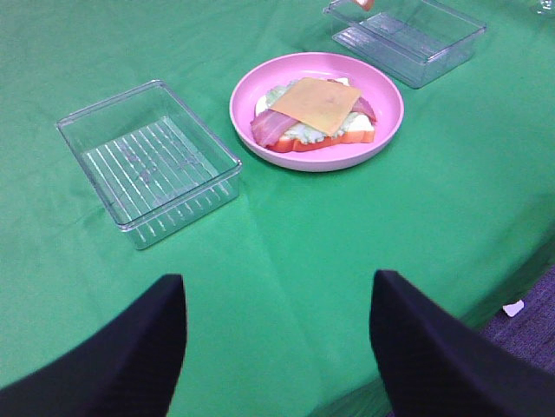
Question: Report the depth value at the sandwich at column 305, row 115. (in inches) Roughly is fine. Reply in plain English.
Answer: Along the camera's viewing axis, the sandwich at column 305, row 115 is 20 in out.

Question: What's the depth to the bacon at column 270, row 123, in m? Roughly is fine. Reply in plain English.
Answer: The bacon at column 270, row 123 has a depth from the camera of 0.50 m.

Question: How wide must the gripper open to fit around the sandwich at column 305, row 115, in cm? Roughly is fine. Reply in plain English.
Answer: The sandwich at column 305, row 115 has a width of 15 cm.

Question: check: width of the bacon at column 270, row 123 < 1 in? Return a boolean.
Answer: false

